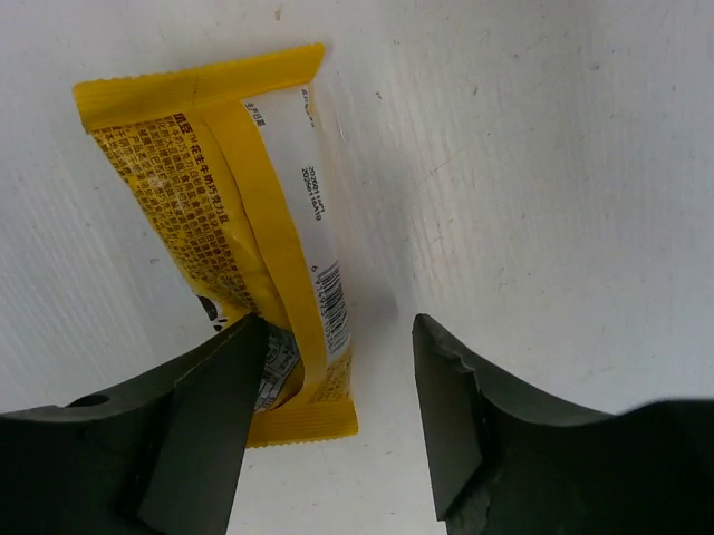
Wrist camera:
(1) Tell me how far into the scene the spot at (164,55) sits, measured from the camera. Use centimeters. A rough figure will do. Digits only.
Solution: 13
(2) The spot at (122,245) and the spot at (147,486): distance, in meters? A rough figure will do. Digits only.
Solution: 0.10
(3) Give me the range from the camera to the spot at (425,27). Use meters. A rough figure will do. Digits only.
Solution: 0.13
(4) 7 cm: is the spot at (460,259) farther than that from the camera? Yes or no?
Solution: yes
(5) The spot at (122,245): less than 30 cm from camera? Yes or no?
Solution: yes
